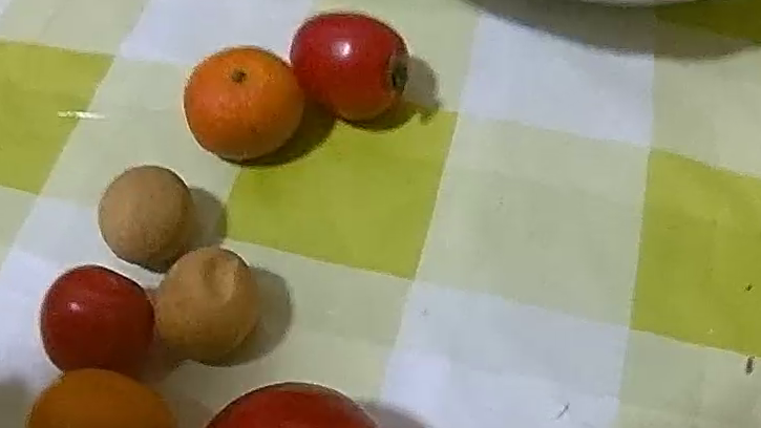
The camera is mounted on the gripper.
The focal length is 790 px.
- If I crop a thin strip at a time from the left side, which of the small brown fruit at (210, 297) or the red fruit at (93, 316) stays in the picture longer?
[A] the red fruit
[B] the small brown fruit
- B
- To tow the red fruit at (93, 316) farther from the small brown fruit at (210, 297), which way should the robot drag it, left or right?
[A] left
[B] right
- A
